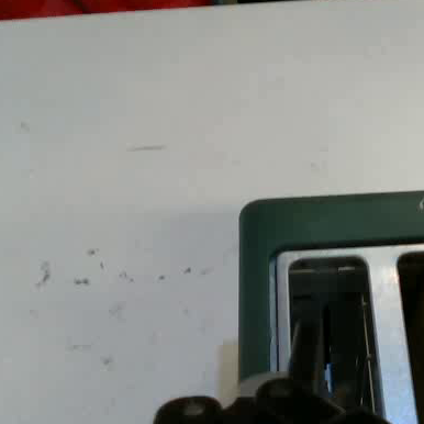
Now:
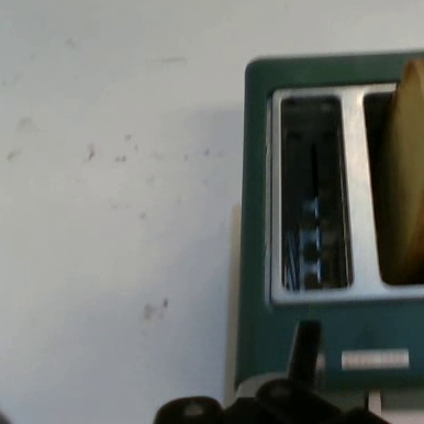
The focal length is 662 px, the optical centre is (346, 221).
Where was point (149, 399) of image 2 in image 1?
out of view
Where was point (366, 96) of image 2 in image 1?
[400, 257]
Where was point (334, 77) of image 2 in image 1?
[358, 233]
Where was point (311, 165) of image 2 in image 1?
[323, 324]
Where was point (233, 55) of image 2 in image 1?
[219, 143]
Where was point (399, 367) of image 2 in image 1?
out of view
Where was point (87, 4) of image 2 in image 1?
[45, 80]
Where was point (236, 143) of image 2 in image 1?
[224, 258]
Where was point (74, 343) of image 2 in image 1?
out of view
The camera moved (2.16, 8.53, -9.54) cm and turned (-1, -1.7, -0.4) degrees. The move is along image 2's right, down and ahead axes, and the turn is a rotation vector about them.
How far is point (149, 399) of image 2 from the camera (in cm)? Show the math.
Same point in image 1: out of view, so can't triangulate
Depth by eye ≈ 45.6 cm
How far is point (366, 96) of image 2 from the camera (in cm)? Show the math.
Same point in image 1: (400, 257)
Lens distortion: small
Without the rotation = (400, 257) rotated by (1, 1.7, 0.4) degrees = (420, 246)
Parallax in y = 246 - 96 = 150 px
Pixels from centre = 246 - 221 = 25 px
Depth = (focal length * move down - pixels from centre * move ahead) / parallax = (662 * 8.53 - 25 * (-9.54)) / 150 = (5646.86 - (-238.5)) / 150 = 5885.36 / 150 = 39.2 cm
